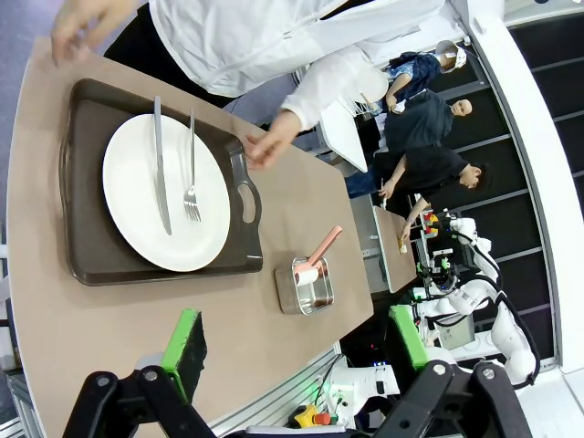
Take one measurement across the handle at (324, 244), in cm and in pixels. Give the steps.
Real span ≈ 10.8 cm
Opposite edges: (309, 264), (340, 226)
Span in pixels = √((340 - 309)² + (264 - 226)²) = 49 px
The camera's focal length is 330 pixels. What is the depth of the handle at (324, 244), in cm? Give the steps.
Depth = focal length × real span / span in pixels = 330 × 10.8 / 49 = 72.7 cm
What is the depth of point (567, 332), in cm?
295.3
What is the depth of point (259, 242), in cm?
66.1
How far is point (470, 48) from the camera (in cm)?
366.9
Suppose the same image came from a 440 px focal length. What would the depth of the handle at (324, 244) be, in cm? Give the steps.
Depth = focal length × real span / span in pixels = 440 × 10.8 / 49 = 97.0 cm
